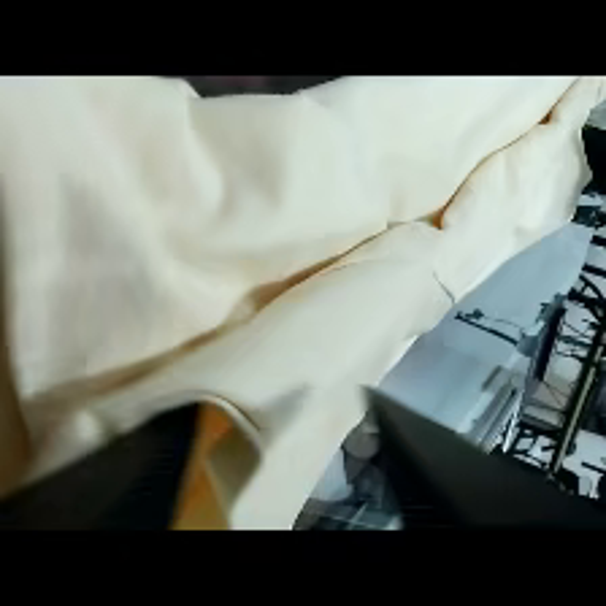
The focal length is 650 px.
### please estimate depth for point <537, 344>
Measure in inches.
41.4

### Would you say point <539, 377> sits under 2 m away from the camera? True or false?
true

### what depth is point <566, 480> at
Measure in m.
3.091

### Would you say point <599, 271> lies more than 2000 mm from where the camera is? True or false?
true

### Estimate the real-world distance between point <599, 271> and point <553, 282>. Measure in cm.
210.2

